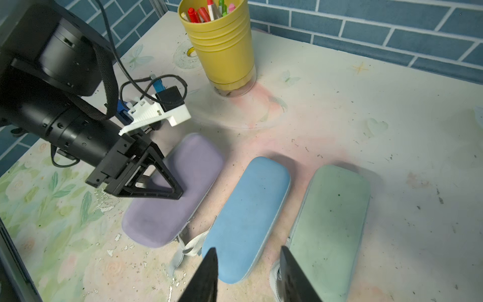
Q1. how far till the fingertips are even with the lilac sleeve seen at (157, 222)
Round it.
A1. About 11 centimeters.

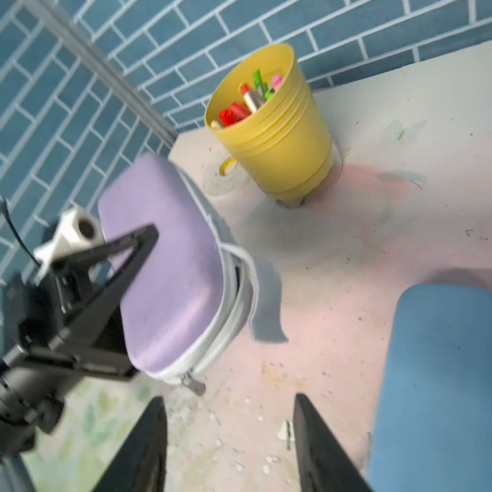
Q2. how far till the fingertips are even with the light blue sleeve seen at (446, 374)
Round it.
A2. About 9 centimeters.

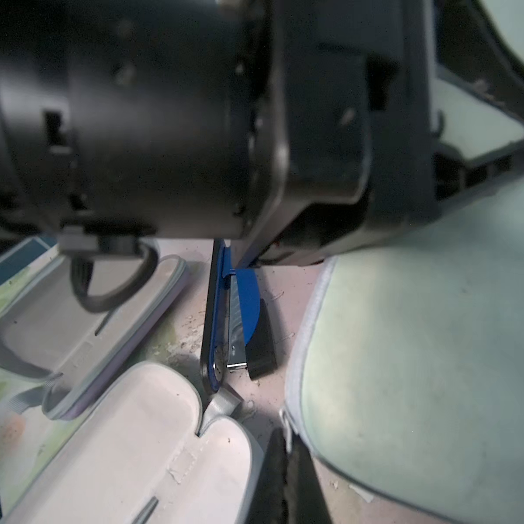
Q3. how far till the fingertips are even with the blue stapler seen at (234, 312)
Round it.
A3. About 17 centimeters.

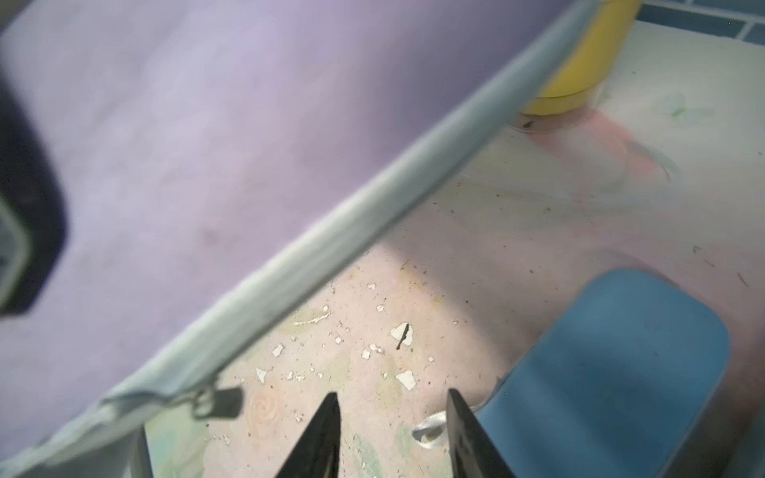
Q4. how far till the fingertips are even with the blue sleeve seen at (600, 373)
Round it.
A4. About 5 centimeters.

